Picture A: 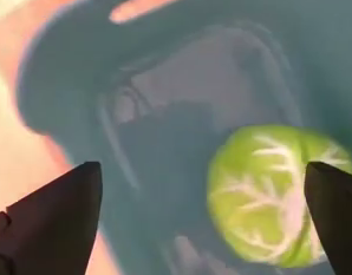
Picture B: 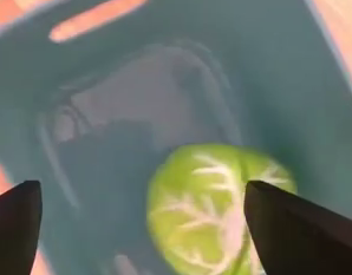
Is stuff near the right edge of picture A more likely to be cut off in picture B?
No.
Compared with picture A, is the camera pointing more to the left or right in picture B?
Right.
